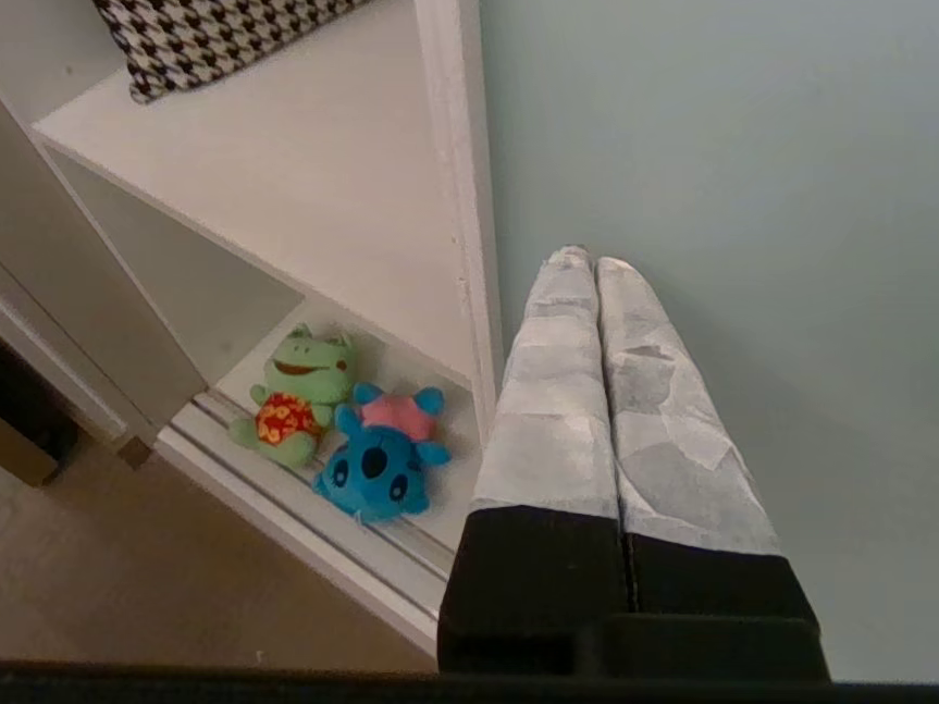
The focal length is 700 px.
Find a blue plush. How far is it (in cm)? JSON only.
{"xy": [369, 482], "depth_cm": 82.6}
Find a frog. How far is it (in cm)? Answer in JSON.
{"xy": [310, 368], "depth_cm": 92.0}
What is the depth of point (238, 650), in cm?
86.4
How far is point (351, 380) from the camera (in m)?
0.940
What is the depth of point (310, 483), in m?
0.867
